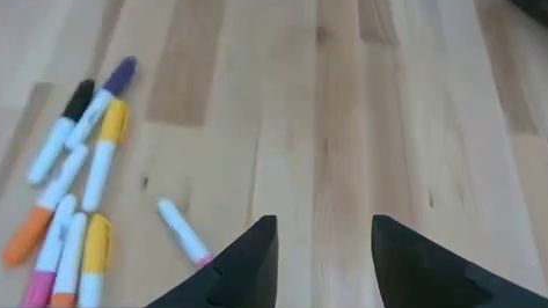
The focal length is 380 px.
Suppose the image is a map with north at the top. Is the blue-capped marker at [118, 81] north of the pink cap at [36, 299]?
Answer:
Yes.
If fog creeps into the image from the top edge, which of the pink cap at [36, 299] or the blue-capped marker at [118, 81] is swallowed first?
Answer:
The blue-capped marker.
